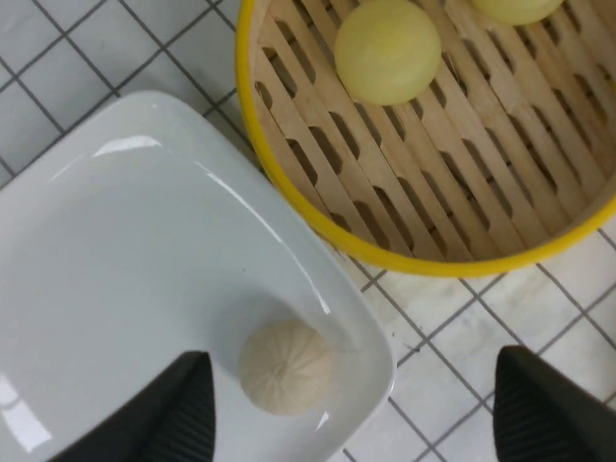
From the viewpoint of this photo, pixel (84, 55) is 36 cm away.
In the real scene, pixel (11, 425) and pixel (108, 326) are separated by 8 cm, point to point.
Pixel (450, 430) lies at roughly 33 cm from the camera.
